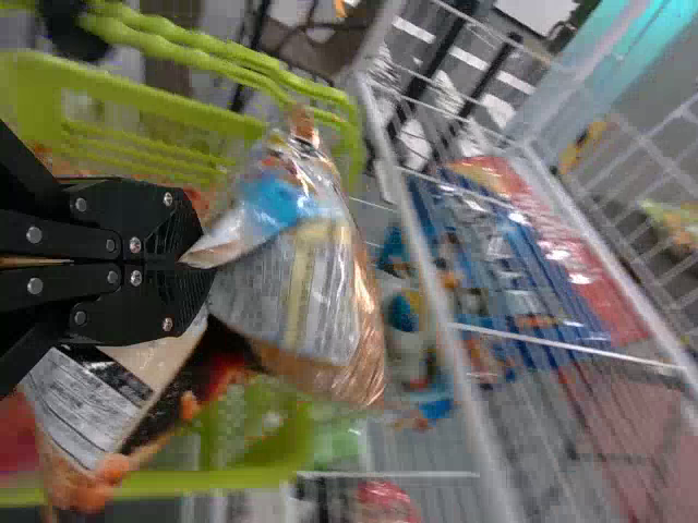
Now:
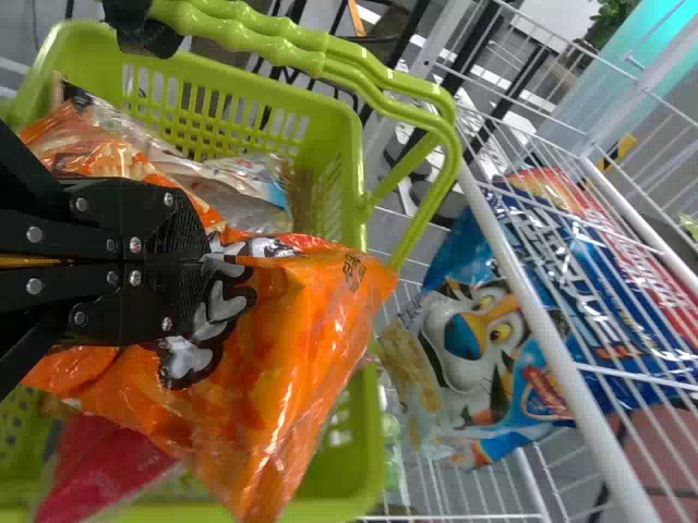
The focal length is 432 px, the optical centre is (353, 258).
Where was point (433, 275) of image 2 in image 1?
[386, 256]
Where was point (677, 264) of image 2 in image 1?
[596, 244]
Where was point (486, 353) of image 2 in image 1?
[424, 326]
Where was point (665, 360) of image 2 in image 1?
[574, 329]
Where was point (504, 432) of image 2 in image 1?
[437, 396]
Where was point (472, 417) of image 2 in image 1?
[411, 384]
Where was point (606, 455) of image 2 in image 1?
[466, 398]
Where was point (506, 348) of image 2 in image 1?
hidden
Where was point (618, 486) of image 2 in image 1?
[472, 421]
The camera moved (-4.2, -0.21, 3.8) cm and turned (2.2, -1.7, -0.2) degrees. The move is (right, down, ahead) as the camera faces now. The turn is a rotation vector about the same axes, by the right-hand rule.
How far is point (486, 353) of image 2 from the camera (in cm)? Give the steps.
In image 1: (424, 326)
Lens distortion: small
With the camera's turn undone = (424, 326) rotated by (-2.2, 1.7, 0.2) degrees = (437, 344)
Shift in x = 437 − 486 = -49 px
Pixels from centre = 437 − 353 = 84 px
Depth = (focal length × move right − pixels from centre × move ahead) / shift = (432 × (-4.2) − 84 × 3.8) / (-49) = (-1814.4 − 319.2) / (-49) = -2133.6 / (-49) = 43.5 cm
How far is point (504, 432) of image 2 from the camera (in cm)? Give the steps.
In image 1: (437, 396)
Lens distortion: small
With the camera's turn undone = (437, 396) rotated by (-2.2, 1.7, 0.2) degrees = (451, 416)
Shift in x = 451 − 504 = -53 px
Pixels from centre = 451 − 353 = 98 px
Depth = (focal length × move right − pixels from centre × move ahead) / shift = (432 × (-4.2) − 98 × 3.8) / (-53) = (-1814.4 − 372.4) / (-53) = -2186.8 / (-53) = 41.3 cm
